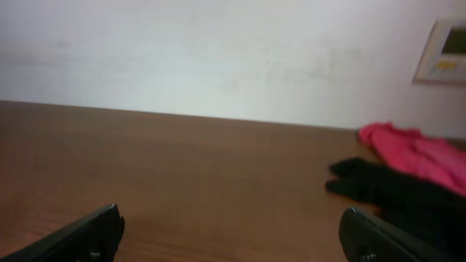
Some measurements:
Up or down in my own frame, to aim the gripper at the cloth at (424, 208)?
down
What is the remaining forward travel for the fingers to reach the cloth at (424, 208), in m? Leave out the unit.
0.175
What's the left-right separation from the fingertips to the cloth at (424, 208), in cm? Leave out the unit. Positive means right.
+26.1
